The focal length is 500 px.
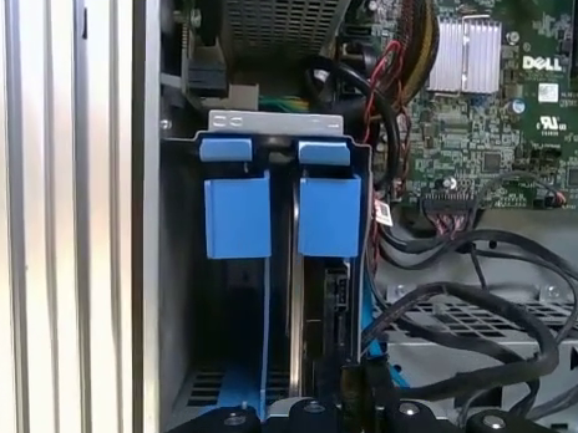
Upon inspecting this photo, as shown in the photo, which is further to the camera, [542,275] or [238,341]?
[542,275]

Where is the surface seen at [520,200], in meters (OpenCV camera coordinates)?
(0.148, -0.010, 0.309)

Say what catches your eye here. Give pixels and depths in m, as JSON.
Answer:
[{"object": "disk", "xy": [330, 301], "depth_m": 0.171}]

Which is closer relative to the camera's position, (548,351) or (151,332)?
(151,332)

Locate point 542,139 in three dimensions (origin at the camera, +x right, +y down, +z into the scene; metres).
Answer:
(0.162, -0.049, 0.308)

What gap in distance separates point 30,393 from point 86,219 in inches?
4.53

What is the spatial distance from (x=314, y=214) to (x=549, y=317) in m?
0.192

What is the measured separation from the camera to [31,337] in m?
0.310

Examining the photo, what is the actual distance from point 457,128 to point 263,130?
0.183 meters

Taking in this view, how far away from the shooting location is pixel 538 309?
0.298 m

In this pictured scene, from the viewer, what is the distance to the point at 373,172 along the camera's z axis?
10.22 inches

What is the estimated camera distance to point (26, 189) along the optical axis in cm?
30.8

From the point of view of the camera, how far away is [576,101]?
0.308 meters

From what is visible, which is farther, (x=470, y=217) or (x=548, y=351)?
(x=470, y=217)

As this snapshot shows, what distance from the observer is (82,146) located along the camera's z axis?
31.1 centimetres

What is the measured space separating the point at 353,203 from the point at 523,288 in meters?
0.215

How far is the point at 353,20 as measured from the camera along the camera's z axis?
0.968ft

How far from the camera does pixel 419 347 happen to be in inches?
8.96
